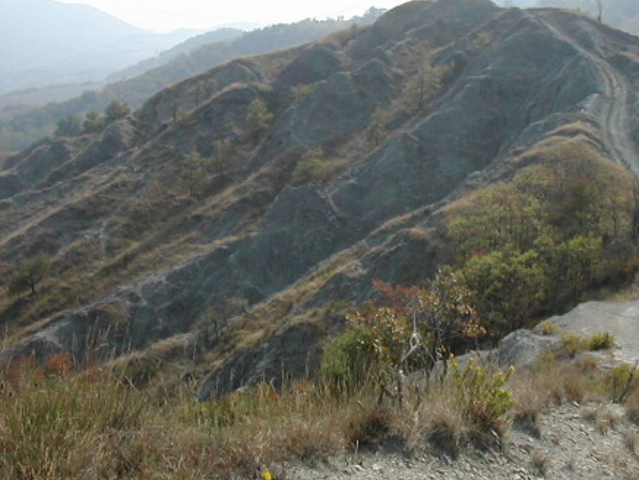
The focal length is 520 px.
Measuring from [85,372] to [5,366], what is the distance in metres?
1.04

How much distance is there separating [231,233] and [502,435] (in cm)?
6201

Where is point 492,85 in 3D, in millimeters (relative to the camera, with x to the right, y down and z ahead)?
(25708, -22989, 74920)

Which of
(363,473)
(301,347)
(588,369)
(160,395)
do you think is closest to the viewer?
(363,473)

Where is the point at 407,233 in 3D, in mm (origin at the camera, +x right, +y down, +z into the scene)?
(7106, -580, 41832)

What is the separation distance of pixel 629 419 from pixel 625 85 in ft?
242

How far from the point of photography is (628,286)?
26.9 metres

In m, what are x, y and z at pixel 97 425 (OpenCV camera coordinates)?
(-1.88, 1.56, 4.76)

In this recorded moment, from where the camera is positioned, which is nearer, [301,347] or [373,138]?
[301,347]

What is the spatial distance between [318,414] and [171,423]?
152 centimetres

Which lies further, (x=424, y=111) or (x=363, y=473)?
(x=424, y=111)

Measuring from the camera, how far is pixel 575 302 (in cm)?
2595

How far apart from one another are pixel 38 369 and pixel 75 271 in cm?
6619

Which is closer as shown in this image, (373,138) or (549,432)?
(549,432)

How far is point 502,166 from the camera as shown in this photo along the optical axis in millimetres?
48884

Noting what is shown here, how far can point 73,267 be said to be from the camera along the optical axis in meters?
67.6

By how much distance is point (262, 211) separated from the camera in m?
69.8

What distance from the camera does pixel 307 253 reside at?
199 feet

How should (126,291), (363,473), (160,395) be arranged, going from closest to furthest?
1. (363,473)
2. (160,395)
3. (126,291)

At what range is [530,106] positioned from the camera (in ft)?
229

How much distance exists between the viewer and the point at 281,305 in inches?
1907

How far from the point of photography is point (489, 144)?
6907 centimetres

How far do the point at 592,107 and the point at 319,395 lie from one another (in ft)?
212
